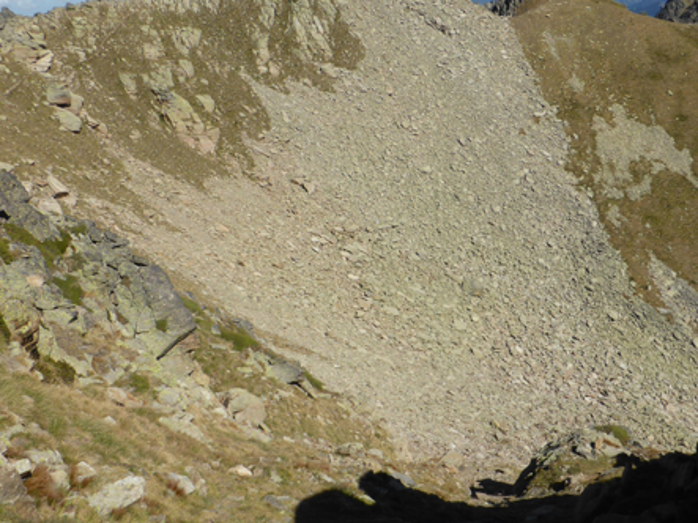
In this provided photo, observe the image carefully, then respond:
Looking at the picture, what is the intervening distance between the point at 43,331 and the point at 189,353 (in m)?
7.48

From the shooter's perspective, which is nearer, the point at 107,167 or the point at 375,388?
the point at 375,388

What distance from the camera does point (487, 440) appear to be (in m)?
34.0

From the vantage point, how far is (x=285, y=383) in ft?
101

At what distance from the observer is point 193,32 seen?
6084 cm

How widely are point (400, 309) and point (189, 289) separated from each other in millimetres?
15533

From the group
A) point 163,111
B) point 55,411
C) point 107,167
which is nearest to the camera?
point 55,411

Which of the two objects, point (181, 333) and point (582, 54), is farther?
point (582, 54)

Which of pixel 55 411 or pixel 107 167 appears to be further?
pixel 107 167

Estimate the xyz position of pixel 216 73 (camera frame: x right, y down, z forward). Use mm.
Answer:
(-13837, -19758, 59446)

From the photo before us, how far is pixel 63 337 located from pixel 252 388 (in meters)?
9.23

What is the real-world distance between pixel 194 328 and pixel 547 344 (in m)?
26.4

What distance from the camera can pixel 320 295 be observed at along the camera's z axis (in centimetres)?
4161

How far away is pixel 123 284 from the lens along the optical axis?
30.0m

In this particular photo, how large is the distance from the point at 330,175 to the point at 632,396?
31.6 meters

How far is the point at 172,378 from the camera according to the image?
2569 cm

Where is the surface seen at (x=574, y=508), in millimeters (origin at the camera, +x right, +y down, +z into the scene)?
(9144, 9993, 22515)

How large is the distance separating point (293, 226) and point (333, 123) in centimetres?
1620

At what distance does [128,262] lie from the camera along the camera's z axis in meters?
31.1

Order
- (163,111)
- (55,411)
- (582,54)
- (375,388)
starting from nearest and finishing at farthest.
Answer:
(55,411) < (375,388) < (163,111) < (582,54)

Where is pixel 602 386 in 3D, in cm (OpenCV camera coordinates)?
(1780, 878, 3889)

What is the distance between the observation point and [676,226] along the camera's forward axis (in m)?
54.8

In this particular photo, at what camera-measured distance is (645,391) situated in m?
38.9
